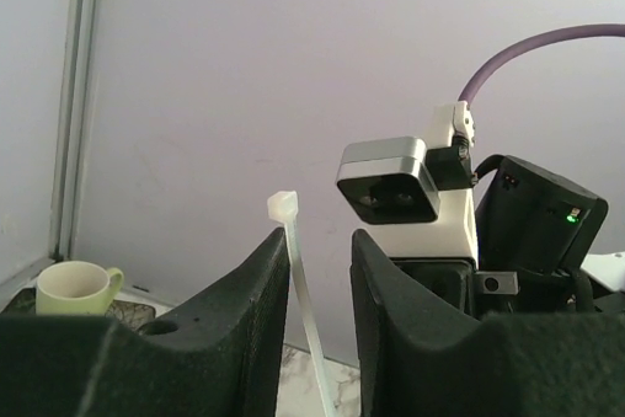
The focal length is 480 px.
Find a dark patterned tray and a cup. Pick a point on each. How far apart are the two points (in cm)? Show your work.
Dark patterned tray: pixel (133, 314), depth ~ 71.0 cm
Cup: pixel (70, 287), depth ~ 61.7 cm
Difference in the image plane ~ 7.5 cm
Depth difference = 71.0 - 61.7 = 9.3 cm
Distance = sqrt(difference in the image plane**2 + depth difference**2) = sqrt(7.5**2 + 9.3**2) = 11.9 cm
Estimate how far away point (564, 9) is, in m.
0.630
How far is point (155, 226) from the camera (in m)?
0.828
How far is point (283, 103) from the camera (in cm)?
72.9
